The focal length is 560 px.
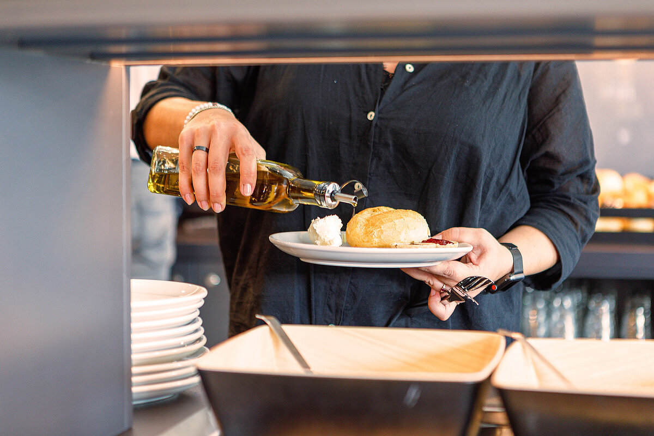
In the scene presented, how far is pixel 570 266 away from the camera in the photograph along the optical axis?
1.08 meters

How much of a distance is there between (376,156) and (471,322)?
0.38 meters

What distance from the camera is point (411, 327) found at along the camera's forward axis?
107 cm

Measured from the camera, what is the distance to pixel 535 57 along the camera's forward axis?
470 mm

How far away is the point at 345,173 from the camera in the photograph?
1067 millimetres

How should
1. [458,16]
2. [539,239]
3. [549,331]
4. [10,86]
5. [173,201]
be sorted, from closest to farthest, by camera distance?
[458,16]
[10,86]
[539,239]
[549,331]
[173,201]

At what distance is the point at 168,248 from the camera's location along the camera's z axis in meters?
2.88

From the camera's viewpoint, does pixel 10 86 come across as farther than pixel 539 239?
No

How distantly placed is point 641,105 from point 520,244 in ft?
8.34

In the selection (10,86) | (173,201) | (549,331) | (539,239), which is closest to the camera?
(10,86)

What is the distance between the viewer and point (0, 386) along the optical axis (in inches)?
19.4

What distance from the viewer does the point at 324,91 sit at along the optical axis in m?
1.07

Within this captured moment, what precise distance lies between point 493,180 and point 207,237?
2.06 metres

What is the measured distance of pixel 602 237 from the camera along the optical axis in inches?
92.8

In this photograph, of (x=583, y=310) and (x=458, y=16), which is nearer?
(x=458, y=16)

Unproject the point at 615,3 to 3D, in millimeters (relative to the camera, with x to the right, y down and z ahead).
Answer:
(173, -129, 333)

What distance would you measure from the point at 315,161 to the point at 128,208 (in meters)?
0.51

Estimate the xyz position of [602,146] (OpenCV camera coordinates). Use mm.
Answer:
(1539, -397, 3104)

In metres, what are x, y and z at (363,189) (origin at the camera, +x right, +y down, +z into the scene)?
(0.06, -0.04, 0.87)

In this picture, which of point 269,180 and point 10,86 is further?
point 269,180

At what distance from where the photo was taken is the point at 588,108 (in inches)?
123

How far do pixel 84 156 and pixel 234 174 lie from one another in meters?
0.25

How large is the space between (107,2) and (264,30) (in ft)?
0.36
